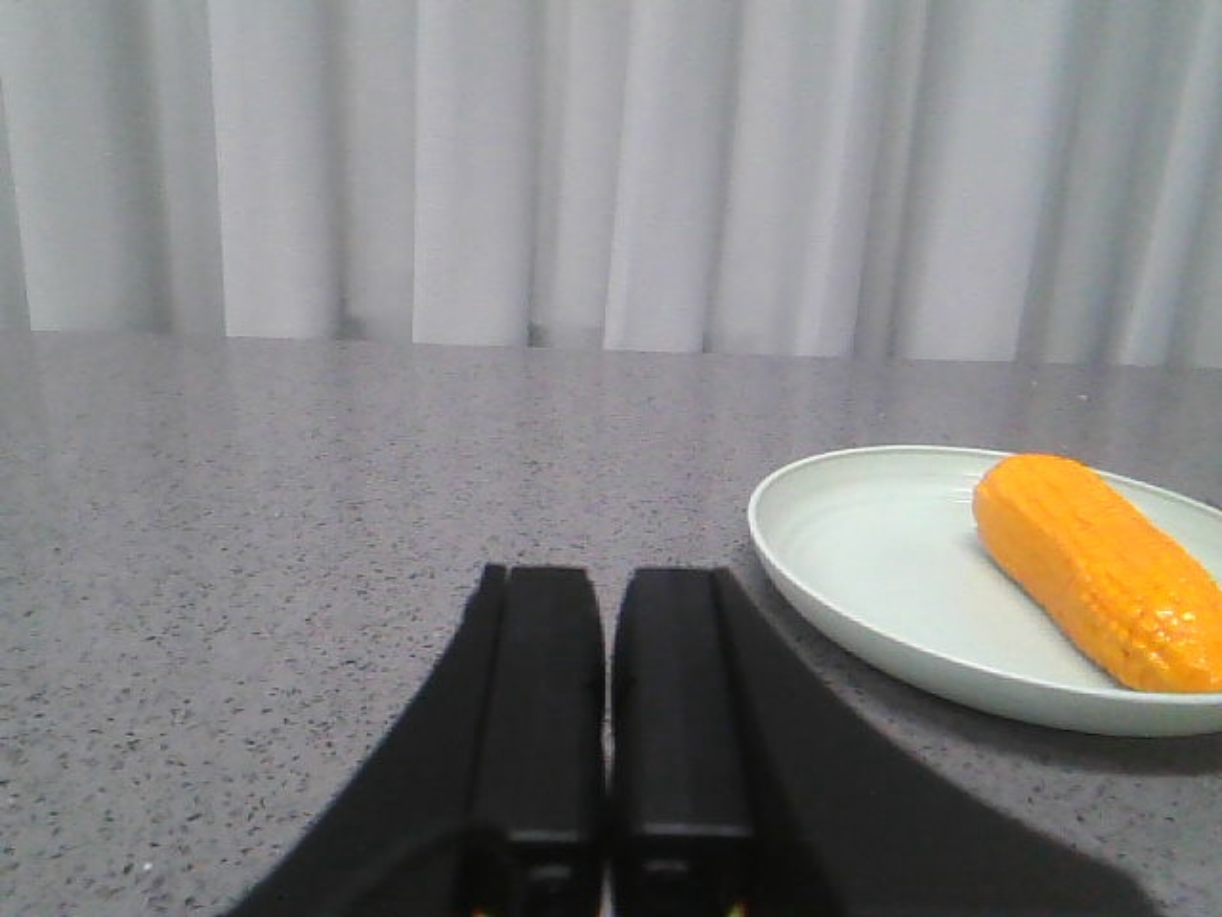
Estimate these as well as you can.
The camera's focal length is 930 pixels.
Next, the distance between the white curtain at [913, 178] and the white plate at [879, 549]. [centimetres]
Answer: 40.5
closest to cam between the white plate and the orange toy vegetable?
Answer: orange toy vegetable
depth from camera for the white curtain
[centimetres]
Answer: 69.8
